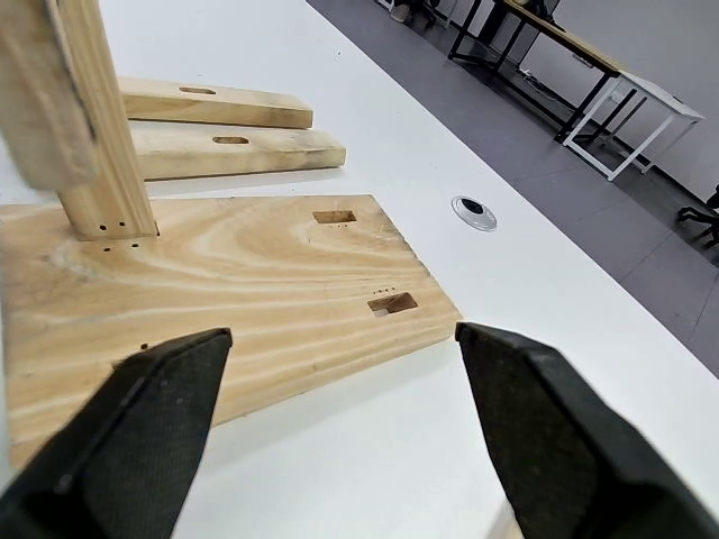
Report the depth value at point column 83, row 224.
I'd estimate 6.1 in.
Length of the straight line joining point column 352, row 514 and point column 181, row 103?
Somewhere around 11.8 in.
So which is further, point column 181, row 103 or point column 438, row 294?
Point column 181, row 103.
Taking depth into account, what's the distance between point column 466, row 271 and point column 158, row 239?
8.7 in or so.
Say which is nearer to the lens: point column 466, row 271 or point column 352, row 514.
I'd say point column 352, row 514.
Calculate the distance from point column 83, row 224 to point column 438, row 294.
Best guess: 7.5 in.
what depth is point column 351, row 377 at
Around 7.5 in.
